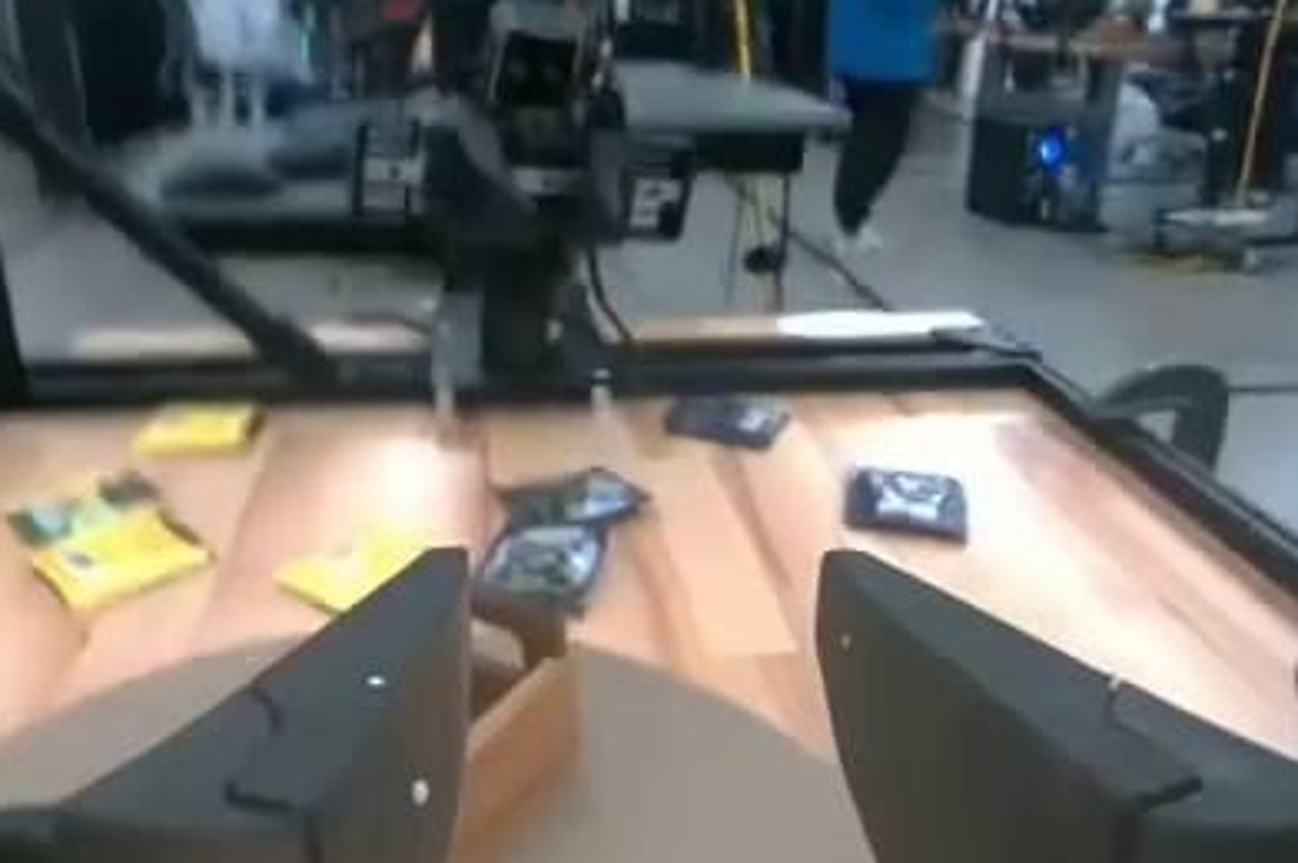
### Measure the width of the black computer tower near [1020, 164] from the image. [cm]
43.1 cm

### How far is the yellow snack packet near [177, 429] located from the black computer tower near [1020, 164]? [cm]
483.8 cm

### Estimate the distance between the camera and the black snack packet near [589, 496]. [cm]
60.7 cm

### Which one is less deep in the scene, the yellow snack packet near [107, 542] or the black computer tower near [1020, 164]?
the yellow snack packet

